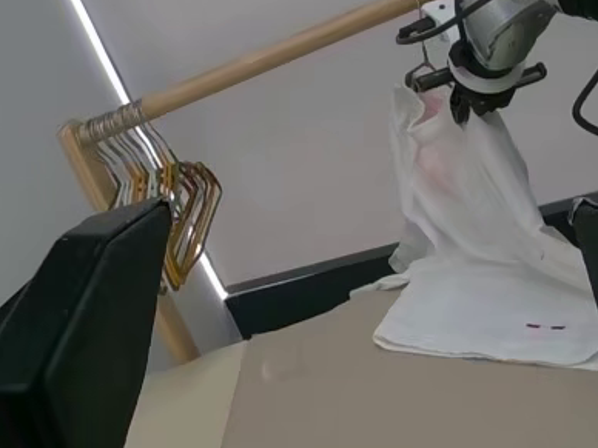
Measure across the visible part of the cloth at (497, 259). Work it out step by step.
Actual size: about 21.5 cm
Opposite edges: (488, 358), (509, 136)
Size in pixels = sqrt((509 - 488)^2 + (358 - 136)^2) = 223 px
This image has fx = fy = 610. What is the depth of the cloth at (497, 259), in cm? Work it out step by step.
Depth = focal length * actual size / size in pixels = 610 * 21.5 / 223 = 58.8 cm
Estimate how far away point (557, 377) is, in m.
0.46
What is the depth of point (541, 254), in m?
0.59
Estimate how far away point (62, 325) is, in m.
0.07
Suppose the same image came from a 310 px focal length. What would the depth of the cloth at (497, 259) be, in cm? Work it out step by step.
Depth = focal length * actual size / size in pixels = 310 * 21.5 / 223 = 29.9 cm
